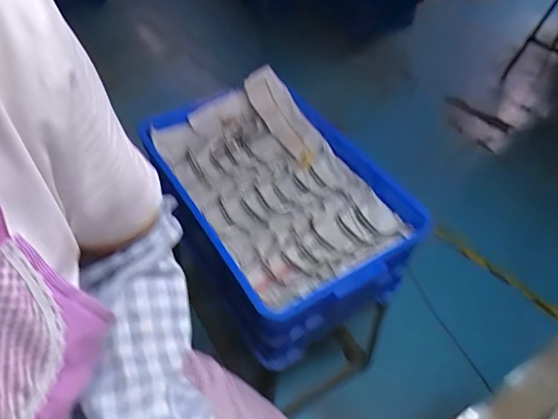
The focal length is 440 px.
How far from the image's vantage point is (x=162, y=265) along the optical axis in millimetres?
389

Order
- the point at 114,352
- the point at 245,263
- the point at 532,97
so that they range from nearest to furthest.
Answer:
the point at 114,352, the point at 245,263, the point at 532,97

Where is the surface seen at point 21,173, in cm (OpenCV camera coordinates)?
(-13.1, -1.8, 22.6)

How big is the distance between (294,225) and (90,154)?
561 mm

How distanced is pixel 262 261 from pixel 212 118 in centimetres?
33.6

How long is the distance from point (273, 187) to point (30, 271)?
2.115ft

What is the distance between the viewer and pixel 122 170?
0.307 m

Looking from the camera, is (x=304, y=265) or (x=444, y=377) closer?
(x=304, y=265)

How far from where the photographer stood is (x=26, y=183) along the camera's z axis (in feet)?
0.753

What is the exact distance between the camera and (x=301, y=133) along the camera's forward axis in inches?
36.83

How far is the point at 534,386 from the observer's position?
1.516 feet

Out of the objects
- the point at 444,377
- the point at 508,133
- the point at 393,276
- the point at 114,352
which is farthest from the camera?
the point at 508,133

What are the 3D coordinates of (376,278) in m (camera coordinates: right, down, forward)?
(0.165, 0.117, 0.752)

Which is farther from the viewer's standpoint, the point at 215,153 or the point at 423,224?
the point at 215,153

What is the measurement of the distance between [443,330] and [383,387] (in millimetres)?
267

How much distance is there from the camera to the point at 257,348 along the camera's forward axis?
31.19 inches

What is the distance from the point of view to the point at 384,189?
2.724 feet

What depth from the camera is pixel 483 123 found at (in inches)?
75.20

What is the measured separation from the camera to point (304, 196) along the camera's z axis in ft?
2.787

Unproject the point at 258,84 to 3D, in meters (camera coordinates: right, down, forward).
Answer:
(-0.045, -0.271, 0.969)

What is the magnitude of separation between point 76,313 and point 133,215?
0.328 ft

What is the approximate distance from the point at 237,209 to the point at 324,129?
0.827 ft

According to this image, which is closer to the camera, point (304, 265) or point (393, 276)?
point (304, 265)
